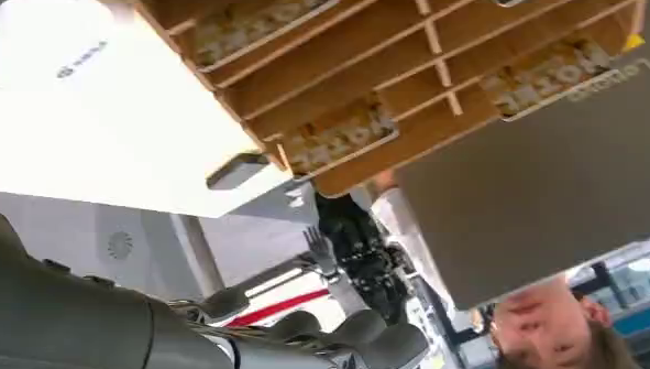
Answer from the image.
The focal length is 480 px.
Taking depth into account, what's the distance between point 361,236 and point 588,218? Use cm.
The distance is about 182.6 cm.
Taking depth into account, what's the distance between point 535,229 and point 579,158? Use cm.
The distance is about 6.5 cm.
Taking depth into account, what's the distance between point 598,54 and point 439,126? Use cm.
The distance is about 8.6 cm.
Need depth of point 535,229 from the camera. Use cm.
About 35.2 cm from the camera.
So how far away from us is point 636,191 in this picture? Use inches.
That's 13.3 in.
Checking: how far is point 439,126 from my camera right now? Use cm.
The camera is 28.6 cm from point 439,126.
